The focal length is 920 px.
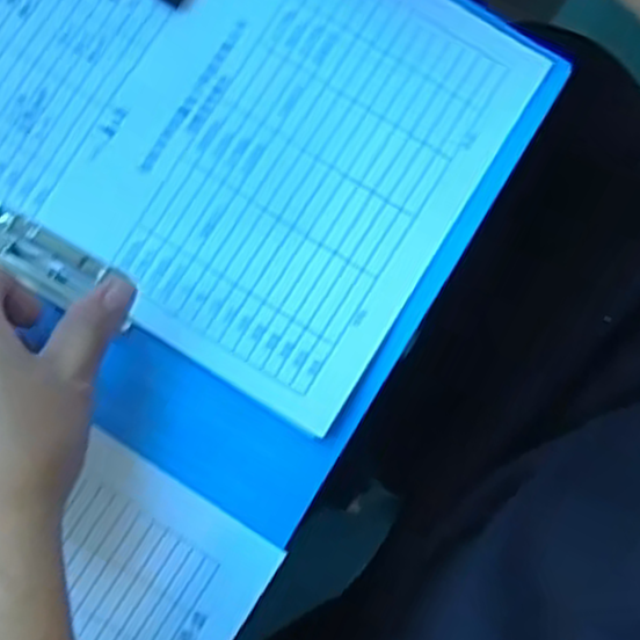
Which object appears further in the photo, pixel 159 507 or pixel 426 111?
pixel 426 111

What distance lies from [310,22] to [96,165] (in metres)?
0.12

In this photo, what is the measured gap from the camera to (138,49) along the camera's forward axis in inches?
16.80

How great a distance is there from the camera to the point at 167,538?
39.5 centimetres

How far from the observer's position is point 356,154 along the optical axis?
1.431 feet

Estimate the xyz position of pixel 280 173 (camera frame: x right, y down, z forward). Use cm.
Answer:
(-1.9, -6.8, 43.0)

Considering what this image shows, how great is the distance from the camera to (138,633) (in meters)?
0.38

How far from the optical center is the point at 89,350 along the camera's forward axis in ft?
1.18

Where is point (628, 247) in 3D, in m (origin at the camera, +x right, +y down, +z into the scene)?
(0.168, -0.039, 0.528)

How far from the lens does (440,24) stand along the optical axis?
452 millimetres

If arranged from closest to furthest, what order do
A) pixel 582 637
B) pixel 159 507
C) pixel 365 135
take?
pixel 582 637
pixel 159 507
pixel 365 135

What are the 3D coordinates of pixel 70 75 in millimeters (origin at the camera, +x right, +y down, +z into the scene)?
(-116, -113, 419)

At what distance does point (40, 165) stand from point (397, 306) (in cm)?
17.7

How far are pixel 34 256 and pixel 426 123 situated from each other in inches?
7.58

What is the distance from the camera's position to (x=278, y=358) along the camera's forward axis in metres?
0.41

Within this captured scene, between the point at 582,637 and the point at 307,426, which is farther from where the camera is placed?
the point at 307,426

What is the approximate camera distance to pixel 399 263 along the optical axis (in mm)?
430

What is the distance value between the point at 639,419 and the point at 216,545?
0.19 meters

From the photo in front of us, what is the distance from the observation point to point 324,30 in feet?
1.44

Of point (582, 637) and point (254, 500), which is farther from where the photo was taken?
point (254, 500)

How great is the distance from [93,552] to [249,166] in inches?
7.43

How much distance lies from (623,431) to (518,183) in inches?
7.12

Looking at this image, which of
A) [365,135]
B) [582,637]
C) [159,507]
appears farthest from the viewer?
[365,135]
